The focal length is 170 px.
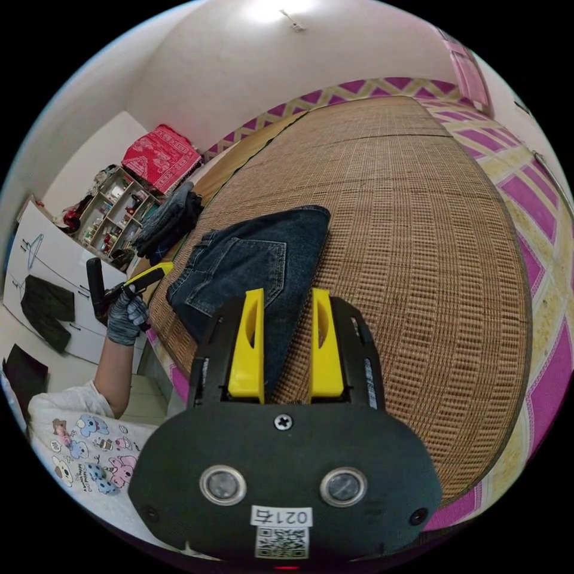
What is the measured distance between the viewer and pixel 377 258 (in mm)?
208

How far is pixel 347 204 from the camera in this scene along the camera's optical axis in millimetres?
273

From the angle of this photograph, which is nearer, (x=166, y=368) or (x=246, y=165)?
(x=166, y=368)

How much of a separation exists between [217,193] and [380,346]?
84.0 cm

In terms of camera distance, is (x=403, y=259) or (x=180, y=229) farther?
(x=180, y=229)

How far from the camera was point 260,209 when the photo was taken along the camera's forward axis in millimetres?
406

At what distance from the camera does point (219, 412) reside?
1.79 inches

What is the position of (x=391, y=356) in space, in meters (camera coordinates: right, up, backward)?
(0.111, -0.069, -0.154)

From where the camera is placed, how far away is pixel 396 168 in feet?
0.835

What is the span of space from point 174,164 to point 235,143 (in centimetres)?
98.5

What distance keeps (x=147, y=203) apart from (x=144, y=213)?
0.171 m

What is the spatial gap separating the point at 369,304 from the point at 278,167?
56.7 centimetres

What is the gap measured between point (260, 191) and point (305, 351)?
0.481 m

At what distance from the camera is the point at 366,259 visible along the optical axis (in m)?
0.216

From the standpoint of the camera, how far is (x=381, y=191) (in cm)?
25.0

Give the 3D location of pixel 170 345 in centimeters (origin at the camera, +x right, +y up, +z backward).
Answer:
(-30.1, -13.9, -36.0)

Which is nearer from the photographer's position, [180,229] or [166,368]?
[166,368]

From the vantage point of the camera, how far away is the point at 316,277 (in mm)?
243

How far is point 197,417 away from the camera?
4.3 cm

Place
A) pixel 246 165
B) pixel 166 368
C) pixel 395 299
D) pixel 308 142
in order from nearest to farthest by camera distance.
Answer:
1. pixel 395 299
2. pixel 166 368
3. pixel 308 142
4. pixel 246 165

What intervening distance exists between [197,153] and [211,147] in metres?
0.293

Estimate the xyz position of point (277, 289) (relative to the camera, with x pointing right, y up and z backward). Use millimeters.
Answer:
(-13, 3, -208)

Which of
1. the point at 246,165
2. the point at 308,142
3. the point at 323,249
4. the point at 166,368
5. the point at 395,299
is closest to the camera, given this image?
the point at 395,299
